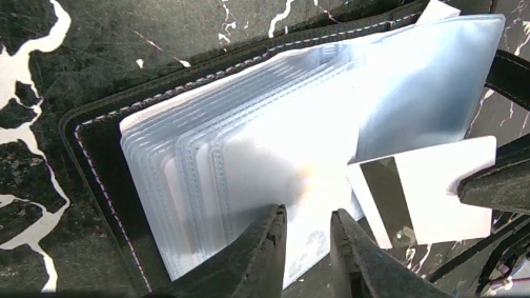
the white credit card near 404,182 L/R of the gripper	right
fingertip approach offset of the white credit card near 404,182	24mm
